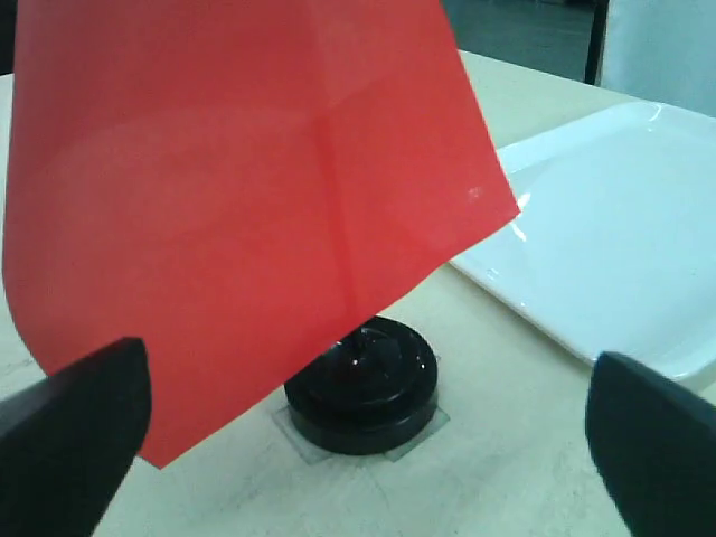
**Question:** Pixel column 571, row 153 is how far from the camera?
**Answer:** Around 409 mm.

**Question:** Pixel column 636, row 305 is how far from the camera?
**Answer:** Around 275 mm.

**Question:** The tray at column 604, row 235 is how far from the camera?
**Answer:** Around 326 mm.

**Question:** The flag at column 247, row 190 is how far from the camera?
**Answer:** Around 148 mm.

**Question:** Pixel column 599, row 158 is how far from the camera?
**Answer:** Around 401 mm.

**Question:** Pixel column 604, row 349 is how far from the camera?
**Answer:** Around 250 mm.

